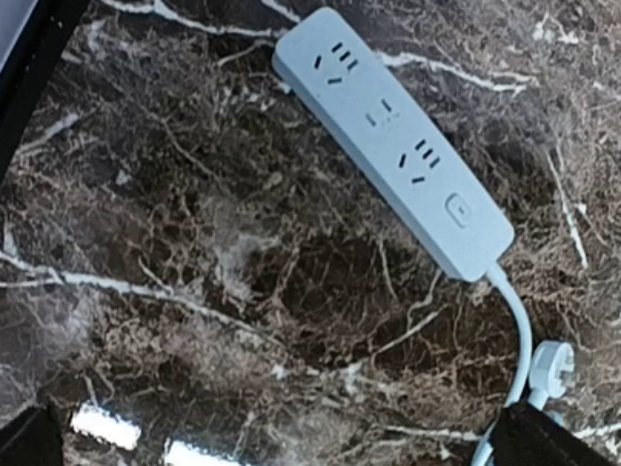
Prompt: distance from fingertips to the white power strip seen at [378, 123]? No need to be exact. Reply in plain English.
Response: Straight-line range from the fingertips to the white power strip seen at [378, 123]: 21 cm.

